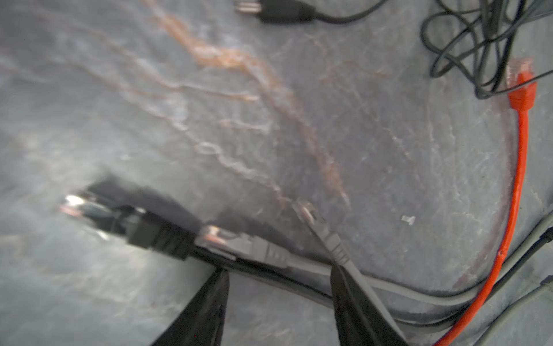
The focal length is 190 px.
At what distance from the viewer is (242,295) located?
102mm

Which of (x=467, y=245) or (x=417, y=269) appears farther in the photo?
(x=467, y=245)

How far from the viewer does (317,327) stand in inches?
5.00

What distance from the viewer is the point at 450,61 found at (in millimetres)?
126

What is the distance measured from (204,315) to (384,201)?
4.62 inches

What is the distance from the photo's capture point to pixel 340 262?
0.106m

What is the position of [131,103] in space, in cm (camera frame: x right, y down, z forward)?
(-5.5, -2.2, 7.2)

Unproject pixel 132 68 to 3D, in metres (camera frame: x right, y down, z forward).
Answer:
(-0.053, -0.033, 0.070)

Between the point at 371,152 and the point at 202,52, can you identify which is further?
the point at 371,152

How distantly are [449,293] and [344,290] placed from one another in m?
0.183

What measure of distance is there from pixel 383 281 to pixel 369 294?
1.02 inches

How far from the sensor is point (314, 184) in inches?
4.21

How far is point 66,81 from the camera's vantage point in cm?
6.4

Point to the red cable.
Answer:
(520, 150)

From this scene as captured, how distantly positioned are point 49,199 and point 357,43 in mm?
145

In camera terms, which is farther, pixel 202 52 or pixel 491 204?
pixel 491 204

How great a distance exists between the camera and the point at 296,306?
4.61 inches

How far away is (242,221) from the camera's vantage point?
0.313ft
